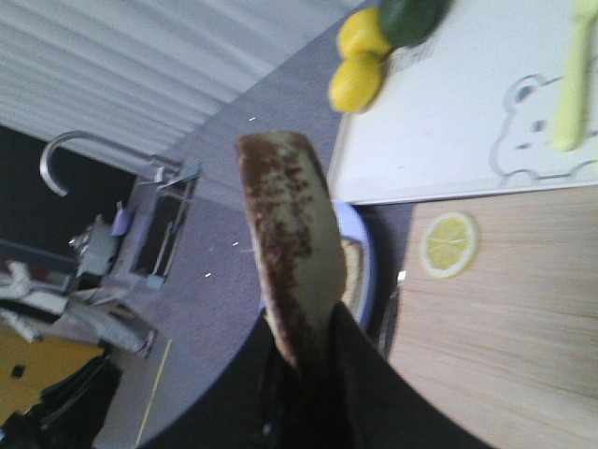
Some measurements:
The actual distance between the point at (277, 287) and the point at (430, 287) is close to 32 centimeters.
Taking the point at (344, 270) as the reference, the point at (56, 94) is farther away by 145 centimeters.
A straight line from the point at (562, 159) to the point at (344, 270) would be 31 centimeters long.
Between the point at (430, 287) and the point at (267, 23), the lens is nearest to the point at (430, 287).
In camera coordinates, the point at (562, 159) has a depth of 34 centimeters.
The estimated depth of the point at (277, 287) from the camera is 9 centimeters.
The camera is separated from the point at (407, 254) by 43 centimeters.
